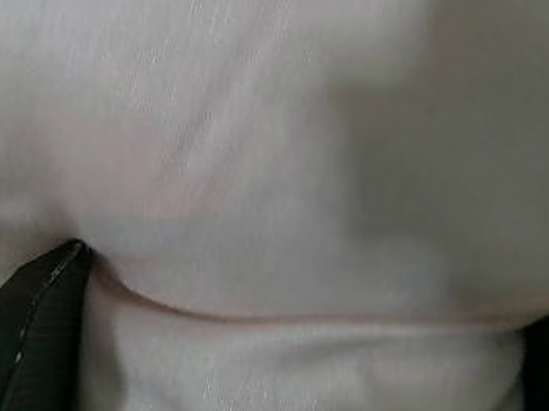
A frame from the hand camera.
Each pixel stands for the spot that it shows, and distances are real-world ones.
distance from pixel (127, 382) to pixel (215, 210) is roughly 1.3 inches
In camera coordinates, pixel (348, 138) has a depth of 2.8 inches.
The camera sees pixel (127, 382) at a depth of 3.6 inches.
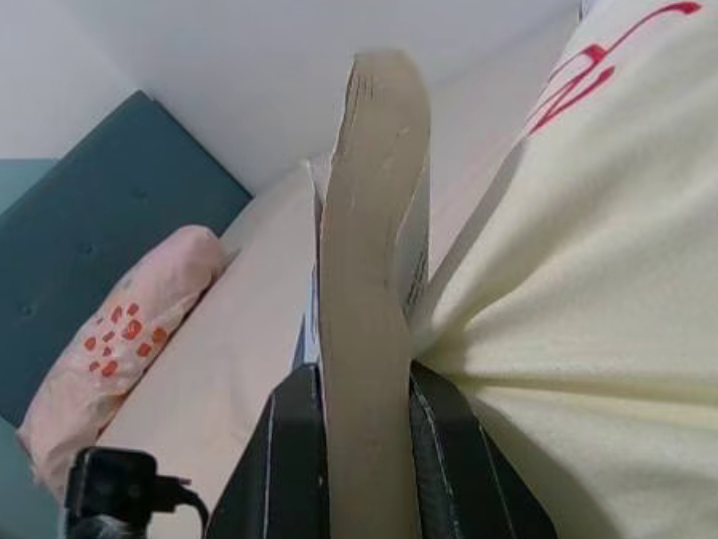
distance from pixel (295, 517) to pixel (653, 391) is roughly 2.2 inches
In camera coordinates, pixel (202, 290) has a depth of 46.6 inches.
The camera sees pixel (640, 237) at a depth of 4.4 inches.
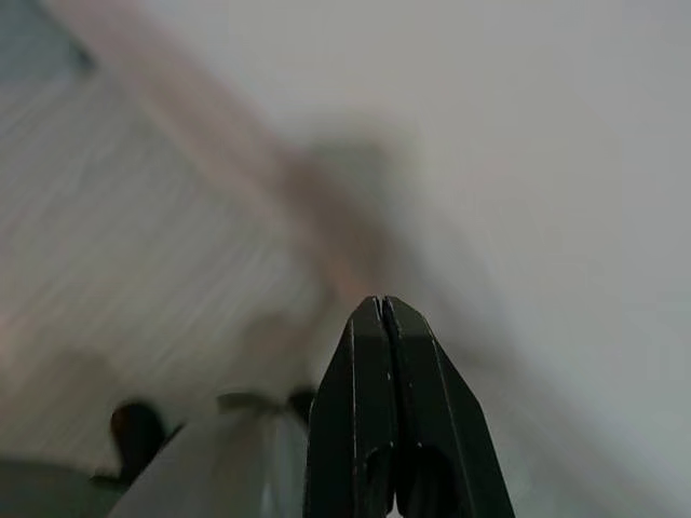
distance from pixel (441, 401) to pixel (369, 311) is roughly 1.3 inches
In camera coordinates, pixel (321, 411) has a depth of 2.7 inches.
The camera sees pixel (441, 401) at a depth of 2.8 inches.
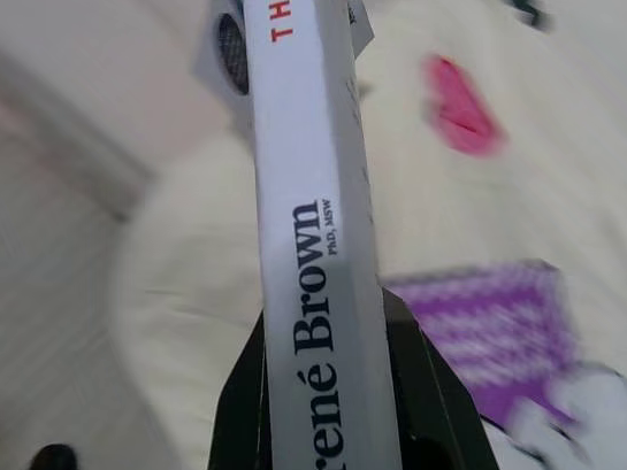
distance from pixel (325, 398) to pixel (345, 455) is roughly 0.3 inches
In camera coordinates, pixel (277, 264) has a depth of 2.7 inches.
The camera sees pixel (205, 321) at a depth of 9.8 inches.
